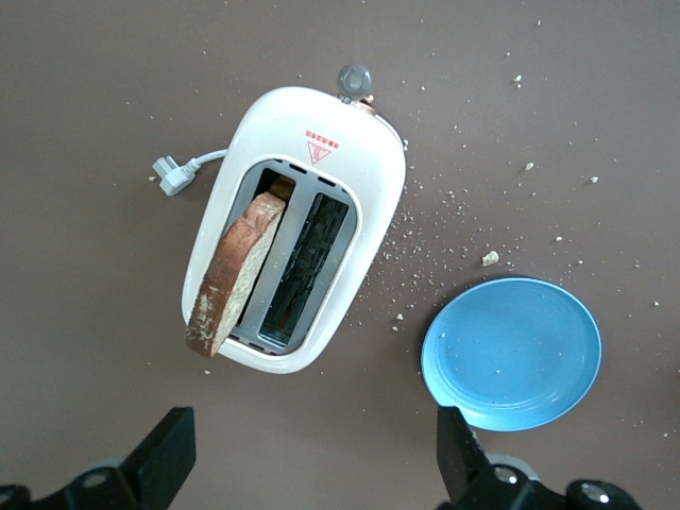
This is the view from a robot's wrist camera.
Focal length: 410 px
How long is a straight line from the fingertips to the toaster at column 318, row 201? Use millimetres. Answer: Approximately 169 millimetres.
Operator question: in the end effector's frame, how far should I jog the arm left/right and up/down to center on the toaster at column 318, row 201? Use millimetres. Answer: 8 millimetres left and 92 millimetres up.
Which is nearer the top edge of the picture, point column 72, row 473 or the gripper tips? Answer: The gripper tips.
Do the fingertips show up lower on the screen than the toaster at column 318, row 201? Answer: Yes.
